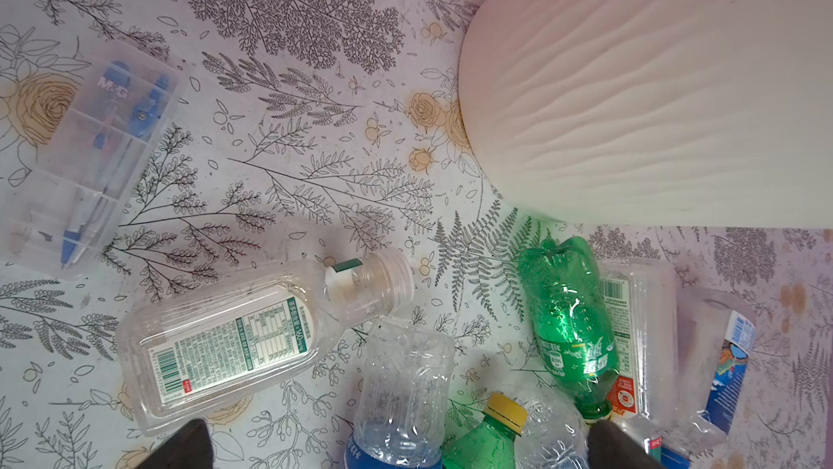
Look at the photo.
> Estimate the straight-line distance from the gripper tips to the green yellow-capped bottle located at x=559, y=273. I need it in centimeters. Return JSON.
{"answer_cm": 25.3}
